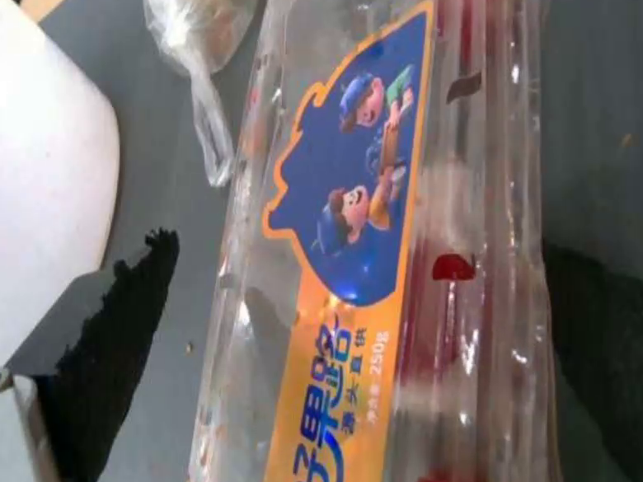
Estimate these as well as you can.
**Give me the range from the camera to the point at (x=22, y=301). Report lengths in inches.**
Around 8.6 in.

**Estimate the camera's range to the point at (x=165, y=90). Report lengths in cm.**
I'd say 25.8 cm.

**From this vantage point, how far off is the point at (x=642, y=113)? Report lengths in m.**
Roughly 0.117 m.

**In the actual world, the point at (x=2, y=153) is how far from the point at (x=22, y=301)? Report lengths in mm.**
Somewhere around 62 mm.

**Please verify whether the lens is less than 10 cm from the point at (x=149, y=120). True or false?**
False

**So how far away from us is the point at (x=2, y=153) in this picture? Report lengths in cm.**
20.0 cm.

